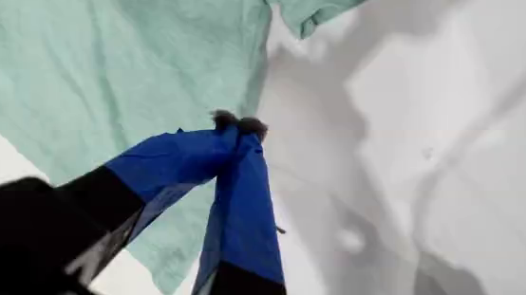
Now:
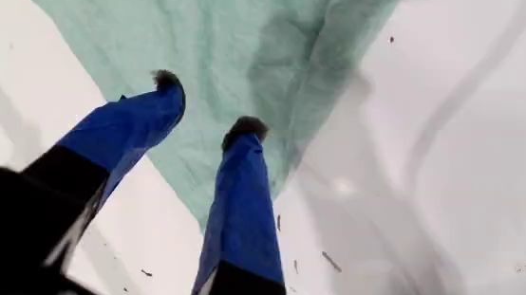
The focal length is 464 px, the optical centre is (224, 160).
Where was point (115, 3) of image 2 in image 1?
[40, 98]
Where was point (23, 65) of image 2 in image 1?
out of view
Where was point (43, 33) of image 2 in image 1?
out of view
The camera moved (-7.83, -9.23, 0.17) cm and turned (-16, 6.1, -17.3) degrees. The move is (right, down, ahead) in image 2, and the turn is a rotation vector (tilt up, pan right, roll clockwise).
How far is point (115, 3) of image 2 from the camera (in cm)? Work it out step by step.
Match in image 1: (40, 98)
Lens distortion: small
Without the rotation = (40, 98) rotated by (16, -6.1, 17.3) degrees = (11, -119)
Shift in y = -119 − 3 = -122 px
Pixels from centre = -119 − 160 = -279 px
Depth = (focal length × move down − pixels from centre × move ahead) ÷ shift = (464 × (-9.23) − (-279) × 0.17) ÷ (-122) = (-4282.72 − (-47.43)) ÷ (-122) = -4235.29 ÷ (-122) = 34.7 cm
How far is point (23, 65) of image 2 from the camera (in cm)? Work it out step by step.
Match in image 1: out of view, so can't triangulate
Estimated depth ≈ 41.5 cm
